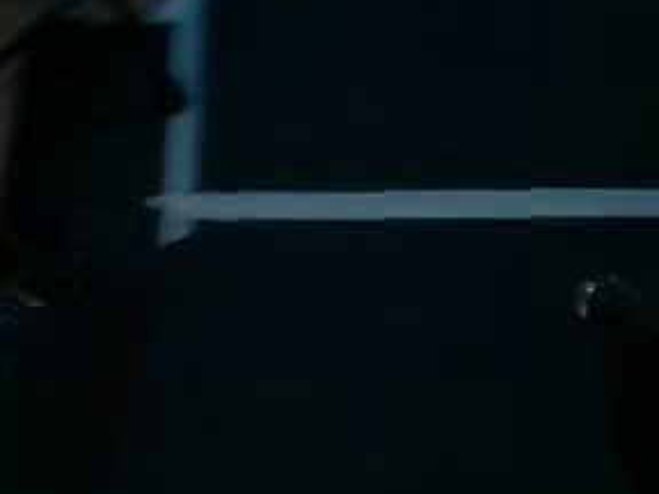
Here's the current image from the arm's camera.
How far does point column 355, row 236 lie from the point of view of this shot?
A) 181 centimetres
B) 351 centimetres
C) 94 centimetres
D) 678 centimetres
C

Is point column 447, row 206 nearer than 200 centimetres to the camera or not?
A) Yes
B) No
A

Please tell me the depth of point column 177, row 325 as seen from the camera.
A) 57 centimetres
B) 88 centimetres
B

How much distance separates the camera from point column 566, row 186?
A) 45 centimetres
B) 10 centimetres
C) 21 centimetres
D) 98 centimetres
D

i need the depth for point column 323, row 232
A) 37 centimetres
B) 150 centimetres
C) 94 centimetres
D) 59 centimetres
C

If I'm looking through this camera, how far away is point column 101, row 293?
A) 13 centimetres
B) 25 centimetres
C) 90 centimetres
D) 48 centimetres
C

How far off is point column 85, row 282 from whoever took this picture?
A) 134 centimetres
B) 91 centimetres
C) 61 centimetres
B

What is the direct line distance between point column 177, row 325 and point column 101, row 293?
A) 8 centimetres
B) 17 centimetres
A

